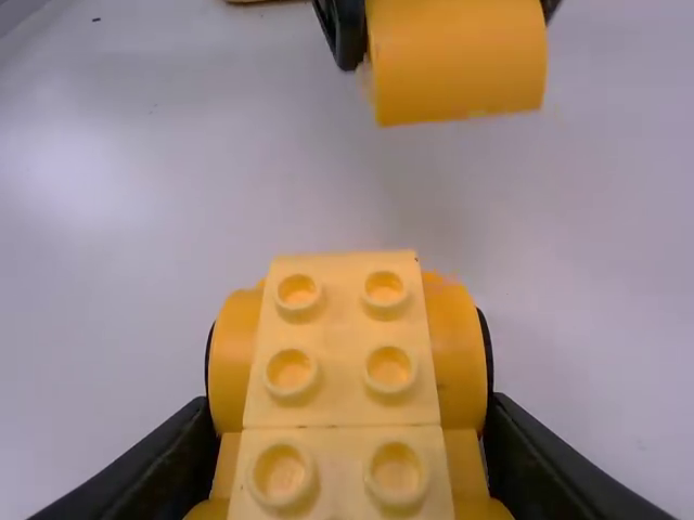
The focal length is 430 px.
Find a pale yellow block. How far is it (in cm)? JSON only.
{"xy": [343, 358], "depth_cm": 7.3}
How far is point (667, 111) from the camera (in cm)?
17.6
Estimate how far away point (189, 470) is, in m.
0.063
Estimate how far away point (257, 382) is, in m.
0.071
